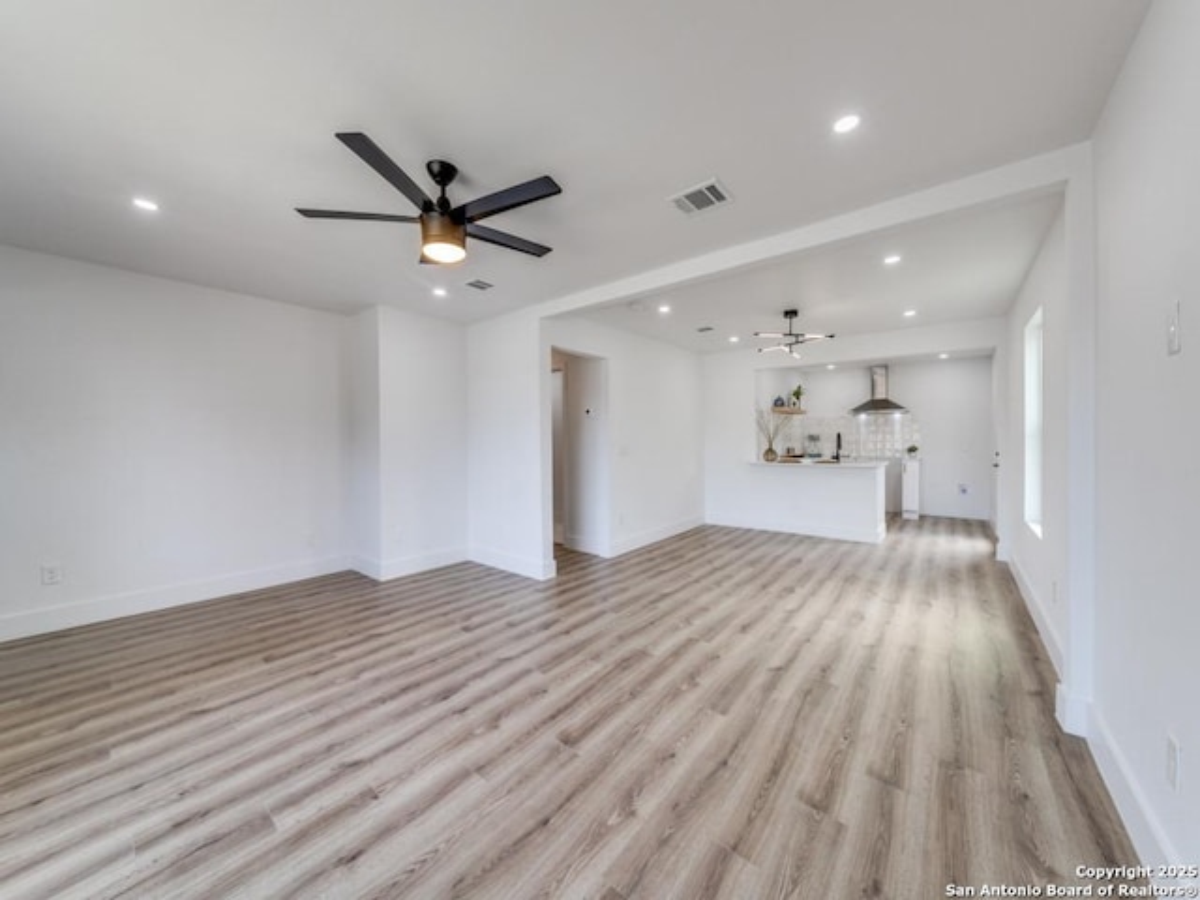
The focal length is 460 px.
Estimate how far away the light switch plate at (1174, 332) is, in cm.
134.7
